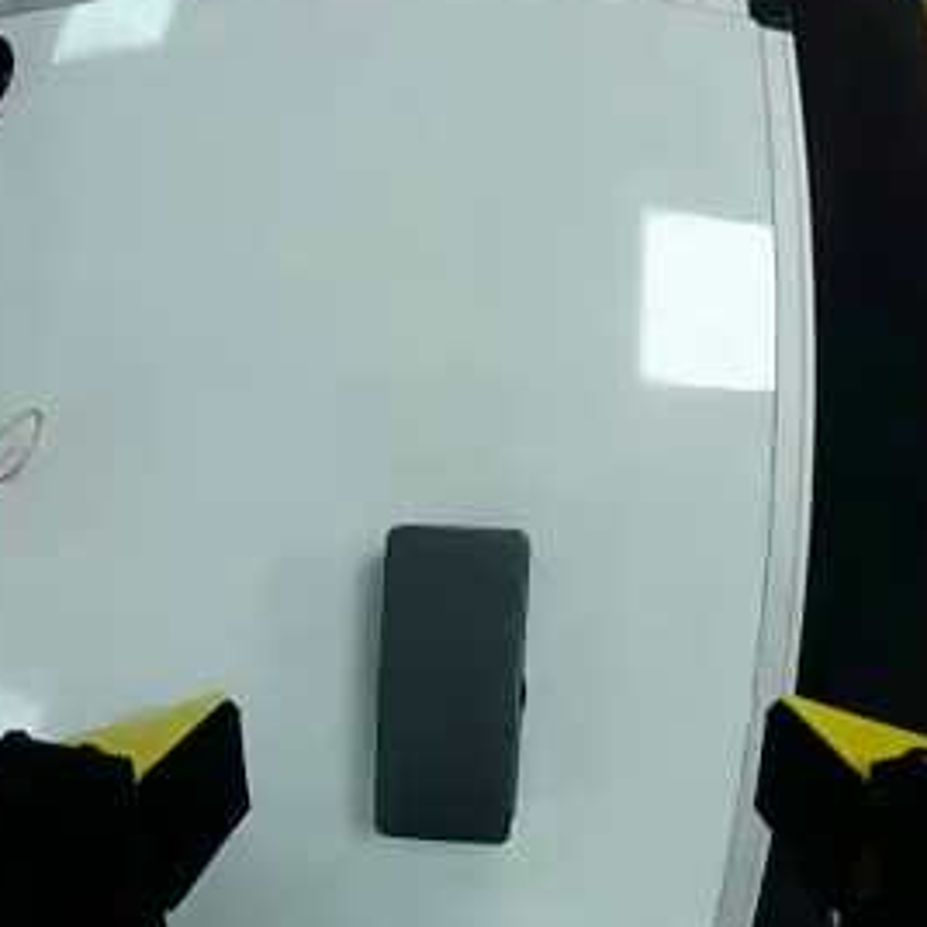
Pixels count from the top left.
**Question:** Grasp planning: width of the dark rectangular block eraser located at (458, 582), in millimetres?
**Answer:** 47 mm

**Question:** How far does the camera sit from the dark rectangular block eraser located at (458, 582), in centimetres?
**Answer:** 23.9 cm

